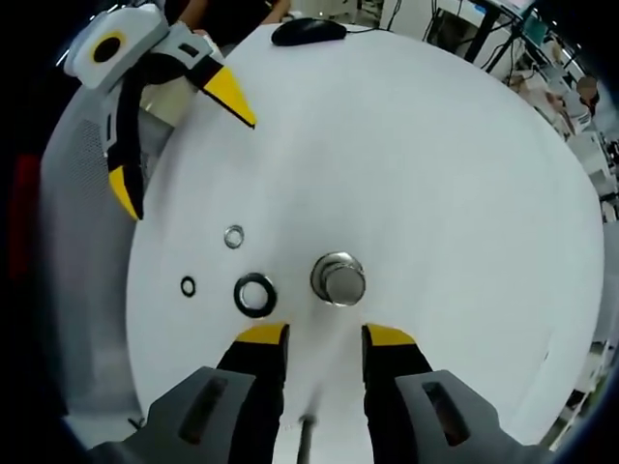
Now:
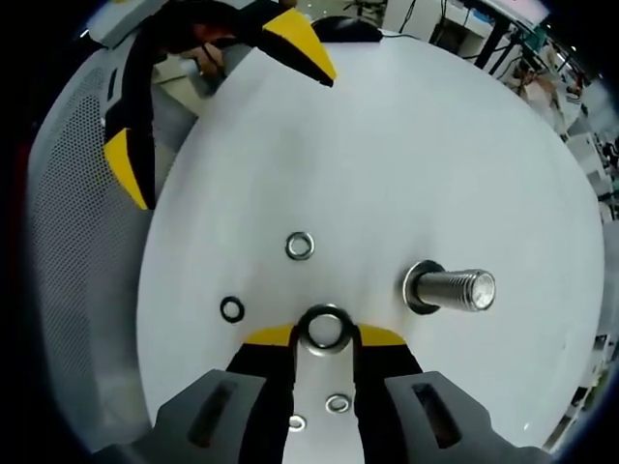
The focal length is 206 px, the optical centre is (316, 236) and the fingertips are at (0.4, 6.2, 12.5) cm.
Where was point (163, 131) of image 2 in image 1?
[147, 144]
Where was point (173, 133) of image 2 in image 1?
[155, 145]
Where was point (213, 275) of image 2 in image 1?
[181, 263]
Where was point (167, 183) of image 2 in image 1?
[150, 186]
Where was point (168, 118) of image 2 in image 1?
[152, 136]
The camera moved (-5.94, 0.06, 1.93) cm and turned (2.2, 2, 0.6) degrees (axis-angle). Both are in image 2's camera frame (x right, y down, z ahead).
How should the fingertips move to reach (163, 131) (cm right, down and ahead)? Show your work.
Same point in image 1: (147, 144)
Lens distortion: too large to triangulate
Depth ≈ 14.0 cm
Right of the camera ≈ -15.0 cm
Down from the camera ≈ -10.2 cm
Offset = (right, down, depth) − fingertips = (-15.0, -10.2, 14.0) − (0.4, 6.2, 12.5) = (-15.4, -16.4, 1.5) cm
Between the fingers? no
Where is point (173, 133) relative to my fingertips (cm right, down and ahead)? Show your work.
Same point in image 1: (155, 145)
Lens distortion: too large to triangulate
Depth ≈ 15.0 cm
Right of the camera ≈ -14.4 cm
Down from the camera ≈ -10.3 cm
Offset = (right, down, depth) − fingertips = (-14.4, -10.3, 15.0) − (0.4, 6.2, 12.5) = (-14.8, -16.5, 2.5) cm
Between the fingers? no
